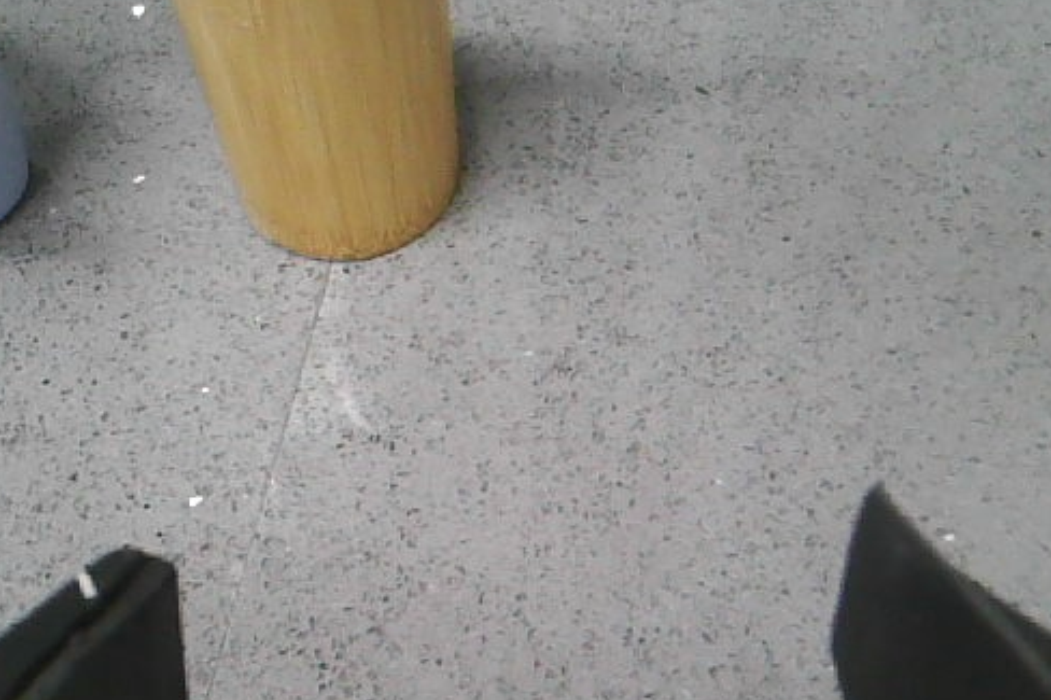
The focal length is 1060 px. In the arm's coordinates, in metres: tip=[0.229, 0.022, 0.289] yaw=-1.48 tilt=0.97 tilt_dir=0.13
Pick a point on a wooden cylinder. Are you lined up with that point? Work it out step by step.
Wooden cylinder: pixel (309, 1)
Going straight down, the gripper lands: below the picture
Error right in the picture ≈ -0.051 m
Error up in the picture ≈ 0.186 m
Picture right, in the arm's axes = (cos(yaw), sin(yaw)) = (cos(-1.48), sin(-1.48)) = (0.091, -0.996)
Picture up, in the arm's axes = (-sin(yaw), cos(yaw)) = (0.996, 0.091)
Move = error right × picture right + error up × picture up = -0.051 × (0.091, -0.996) + 0.186 × (0.996, 0.091) = (0.181, 0.068) m
Target = tip + move = (0.229, 0.022) + (0.181, 0.068) = (0.410, 0.090) m
Distance to move = √(0.181² + 0.068²) = 0.193 m
Lined up (within 0.02 m)? 0.193 ≥ 0.02, so no
